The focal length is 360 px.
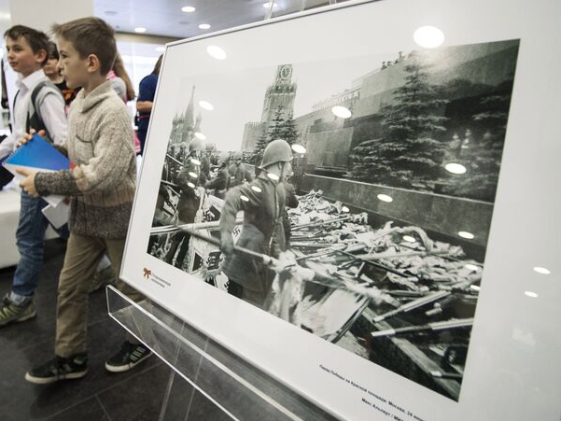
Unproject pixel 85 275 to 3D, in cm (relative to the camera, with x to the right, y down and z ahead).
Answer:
(-83, 28, 161)

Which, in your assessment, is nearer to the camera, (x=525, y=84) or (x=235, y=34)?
(x=525, y=84)

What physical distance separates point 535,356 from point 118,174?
1.25 metres

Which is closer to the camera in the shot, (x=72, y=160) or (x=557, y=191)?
(x=557, y=191)

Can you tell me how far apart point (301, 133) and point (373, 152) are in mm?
147

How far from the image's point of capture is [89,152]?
1395mm

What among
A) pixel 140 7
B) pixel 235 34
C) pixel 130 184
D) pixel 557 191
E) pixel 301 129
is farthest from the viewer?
pixel 140 7

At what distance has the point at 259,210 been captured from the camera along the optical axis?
2.28 feet

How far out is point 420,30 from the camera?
505mm

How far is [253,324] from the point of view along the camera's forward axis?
0.67 metres

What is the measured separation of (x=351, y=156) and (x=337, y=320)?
257 mm

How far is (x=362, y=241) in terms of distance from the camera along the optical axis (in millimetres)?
549

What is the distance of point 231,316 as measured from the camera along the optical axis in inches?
28.1

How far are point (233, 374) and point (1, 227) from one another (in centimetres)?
284

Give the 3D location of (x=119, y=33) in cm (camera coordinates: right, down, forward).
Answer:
(-411, -457, 957)

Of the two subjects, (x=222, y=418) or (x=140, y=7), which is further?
(x=140, y=7)

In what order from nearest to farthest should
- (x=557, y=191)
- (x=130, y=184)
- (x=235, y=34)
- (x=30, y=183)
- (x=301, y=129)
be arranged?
(x=557, y=191) → (x=301, y=129) → (x=235, y=34) → (x=30, y=183) → (x=130, y=184)

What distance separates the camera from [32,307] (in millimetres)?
2275

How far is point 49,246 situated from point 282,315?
346 centimetres

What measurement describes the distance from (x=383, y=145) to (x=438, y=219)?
0.14 m

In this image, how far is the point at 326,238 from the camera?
1.95 ft

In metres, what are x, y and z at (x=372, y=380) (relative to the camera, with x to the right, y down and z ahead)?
(0.13, 0.24, 0.51)

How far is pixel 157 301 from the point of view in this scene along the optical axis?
879 millimetres
